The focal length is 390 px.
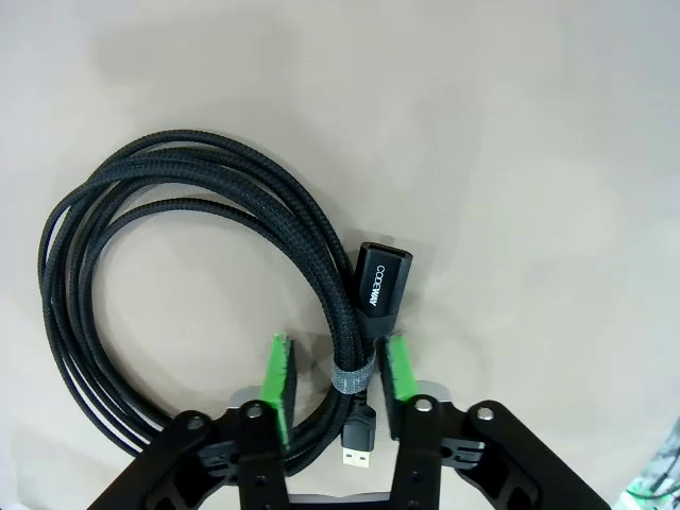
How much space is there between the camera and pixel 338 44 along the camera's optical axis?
11.9 cm

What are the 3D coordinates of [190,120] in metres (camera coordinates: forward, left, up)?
(0.128, 0.054, 0.052)

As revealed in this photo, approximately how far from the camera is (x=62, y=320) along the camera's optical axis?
147 mm

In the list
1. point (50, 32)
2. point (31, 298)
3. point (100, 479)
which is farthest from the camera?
point (100, 479)

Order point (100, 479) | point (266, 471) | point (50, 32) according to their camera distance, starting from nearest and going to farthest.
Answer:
point (266, 471), point (50, 32), point (100, 479)

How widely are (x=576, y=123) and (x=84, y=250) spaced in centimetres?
20.9

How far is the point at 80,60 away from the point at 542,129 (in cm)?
18.7

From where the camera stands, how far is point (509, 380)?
0.161 meters

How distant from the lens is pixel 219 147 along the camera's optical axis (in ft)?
0.418

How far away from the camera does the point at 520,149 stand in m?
0.128

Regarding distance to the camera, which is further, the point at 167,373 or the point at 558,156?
the point at 167,373

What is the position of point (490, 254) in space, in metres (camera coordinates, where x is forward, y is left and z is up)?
(0.142, -0.058, 0.003)

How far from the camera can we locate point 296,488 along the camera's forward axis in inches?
7.34

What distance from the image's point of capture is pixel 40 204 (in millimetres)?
139

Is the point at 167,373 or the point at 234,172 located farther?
the point at 167,373

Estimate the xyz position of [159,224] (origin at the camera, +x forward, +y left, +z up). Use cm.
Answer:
(14.1, 7.1, 1.5)

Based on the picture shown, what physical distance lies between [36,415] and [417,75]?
0.288 m

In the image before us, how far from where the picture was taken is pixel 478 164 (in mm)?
131

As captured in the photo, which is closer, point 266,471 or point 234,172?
point 266,471

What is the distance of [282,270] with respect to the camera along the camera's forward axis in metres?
0.146

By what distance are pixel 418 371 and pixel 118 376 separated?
0.465ft

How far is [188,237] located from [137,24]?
8.9 centimetres

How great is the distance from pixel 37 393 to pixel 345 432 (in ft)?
0.628
